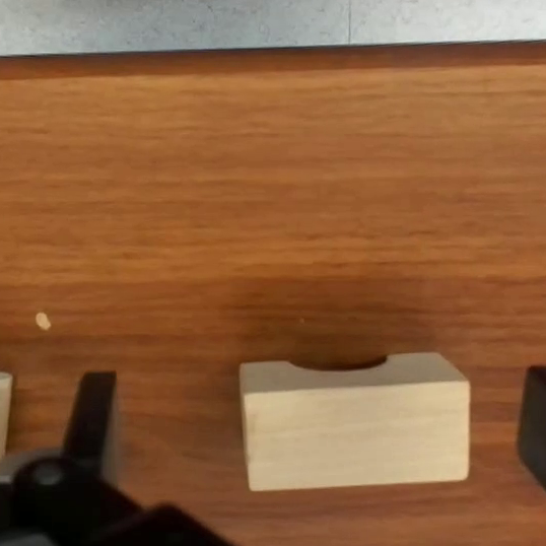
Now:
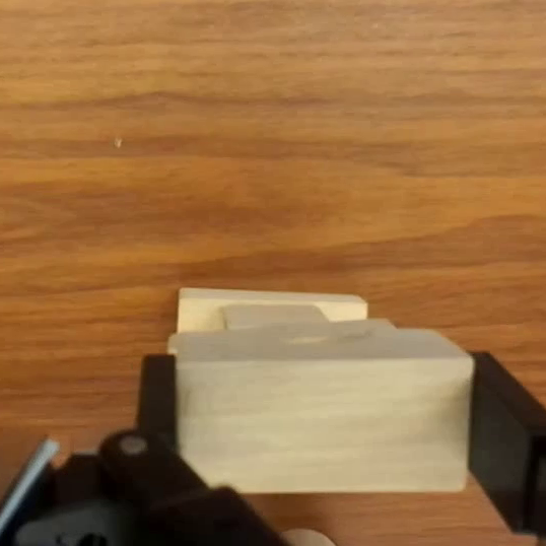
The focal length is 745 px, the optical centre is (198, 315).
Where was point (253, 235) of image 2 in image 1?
out of view
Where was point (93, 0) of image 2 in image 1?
out of view
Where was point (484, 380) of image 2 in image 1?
on the gripper
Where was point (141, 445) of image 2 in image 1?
on the gripper
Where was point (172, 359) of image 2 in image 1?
on the gripper
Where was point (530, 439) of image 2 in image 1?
on the gripper
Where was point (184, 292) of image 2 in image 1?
out of view
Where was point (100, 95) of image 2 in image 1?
out of view
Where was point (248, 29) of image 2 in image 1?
out of view
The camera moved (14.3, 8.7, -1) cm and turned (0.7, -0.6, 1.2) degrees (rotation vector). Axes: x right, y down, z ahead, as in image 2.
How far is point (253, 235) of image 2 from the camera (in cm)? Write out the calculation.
Same point in image 1: out of view, so can't triangulate
Depth by eye ≈ 24.9 cm
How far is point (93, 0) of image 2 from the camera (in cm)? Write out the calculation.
Same point in image 1: out of view, so can't triangulate
Depth by eye ≈ 23.4 cm
